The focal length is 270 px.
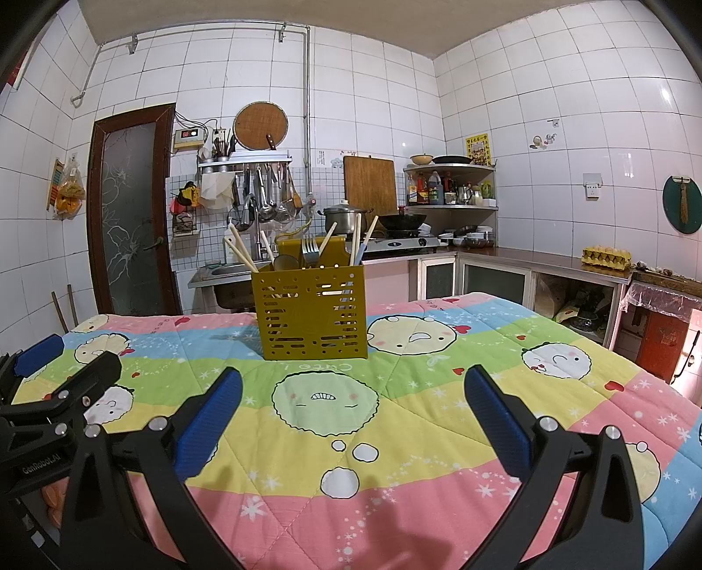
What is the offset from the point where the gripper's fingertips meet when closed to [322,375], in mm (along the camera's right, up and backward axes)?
(-37, -70, -186)

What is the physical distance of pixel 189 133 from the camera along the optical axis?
1.247m

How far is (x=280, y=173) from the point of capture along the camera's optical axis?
153.6 centimetres

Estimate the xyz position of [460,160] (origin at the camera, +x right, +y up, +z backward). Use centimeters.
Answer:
(82.3, 97.1, -178.6)

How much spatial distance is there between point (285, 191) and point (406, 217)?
0.771 metres

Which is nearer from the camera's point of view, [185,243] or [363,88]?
[185,243]

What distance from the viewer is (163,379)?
289 mm

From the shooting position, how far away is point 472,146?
1.916 meters

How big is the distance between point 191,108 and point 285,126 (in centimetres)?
67.9

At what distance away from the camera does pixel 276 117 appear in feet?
4.887

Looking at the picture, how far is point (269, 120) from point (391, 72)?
1.244 metres

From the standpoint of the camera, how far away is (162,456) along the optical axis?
46 millimetres

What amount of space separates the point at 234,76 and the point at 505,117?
6.627 feet

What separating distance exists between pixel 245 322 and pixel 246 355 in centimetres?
12.3

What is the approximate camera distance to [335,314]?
1.170 ft

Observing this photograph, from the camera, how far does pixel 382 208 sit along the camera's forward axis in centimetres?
196.3

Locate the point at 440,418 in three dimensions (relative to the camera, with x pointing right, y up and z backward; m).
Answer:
(0.083, -0.123, -0.222)

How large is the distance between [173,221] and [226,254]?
0.397 m

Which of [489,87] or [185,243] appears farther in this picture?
[489,87]

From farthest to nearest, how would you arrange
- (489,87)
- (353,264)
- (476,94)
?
(476,94)
(489,87)
(353,264)

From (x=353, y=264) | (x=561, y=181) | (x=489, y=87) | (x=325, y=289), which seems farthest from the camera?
(x=489, y=87)

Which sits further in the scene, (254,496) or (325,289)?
(325,289)

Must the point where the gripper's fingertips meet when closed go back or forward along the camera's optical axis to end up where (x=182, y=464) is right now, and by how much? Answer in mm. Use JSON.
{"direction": "back", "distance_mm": 77}

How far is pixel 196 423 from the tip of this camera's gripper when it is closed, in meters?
0.081

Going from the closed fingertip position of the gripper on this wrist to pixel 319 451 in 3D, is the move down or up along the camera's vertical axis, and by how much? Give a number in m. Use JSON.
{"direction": "down", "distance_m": 0.100}

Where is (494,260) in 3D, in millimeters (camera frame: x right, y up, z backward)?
(802, 156, -1370)

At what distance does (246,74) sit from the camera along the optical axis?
4.355 ft
